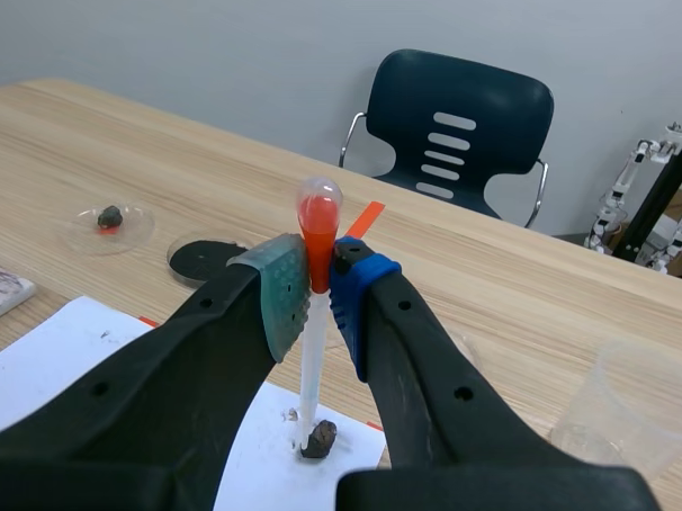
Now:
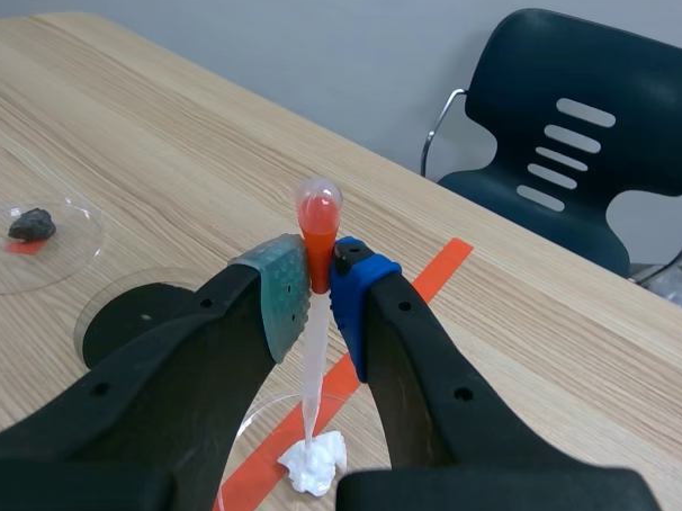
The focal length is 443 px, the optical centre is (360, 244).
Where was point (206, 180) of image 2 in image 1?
[205, 184]
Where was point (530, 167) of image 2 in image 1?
[423, 167]
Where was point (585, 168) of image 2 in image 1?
[463, 162]
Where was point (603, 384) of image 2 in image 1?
[463, 260]
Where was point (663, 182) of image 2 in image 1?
[516, 165]
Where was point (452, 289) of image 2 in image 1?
[375, 227]
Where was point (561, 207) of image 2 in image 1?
[451, 195]
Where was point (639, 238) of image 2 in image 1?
[520, 217]
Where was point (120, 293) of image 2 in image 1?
[179, 247]
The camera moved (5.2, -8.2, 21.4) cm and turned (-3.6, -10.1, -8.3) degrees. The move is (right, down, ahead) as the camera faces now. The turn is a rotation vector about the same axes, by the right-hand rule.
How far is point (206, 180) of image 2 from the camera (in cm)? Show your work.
Same point in image 1: (205, 184)
Lens distortion: small
Corrected for the turn = (205, 184) rotated by (3.6, 10.1, 8.3) degrees = (299, 143)
Disparity in x = 299 − 206 = 93 px
Pixels from centre = 299 − 360 = -61 px
Depth = (focal length × move right − pixels from centre × move ahead) / disparity = (443 × 5.2 − (-61) × 21.4) / 93 = (2303.6 − (-1305.4)) / 93 = 3609 / 93 = 38.8 cm
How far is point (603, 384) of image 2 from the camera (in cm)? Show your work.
Same point in image 1: (463, 260)
Lens distortion: small
Corrected for the turn = (463, 260) rotated by (3.6, 10.1, 8.3) degrees = (548, 254)
Disparity in y = 254 − 384 = -130 px
Pixels from centre = 254 − 244 = 10 px
Depth = (focal length × move down − pixels from centre × move ahead) / disparity = (443 × (-8.2) − 10 × 21.4) / (-130) = (-3632.6 − 214) / (-130) = -3846.6 / (-130) = 29.6 cm
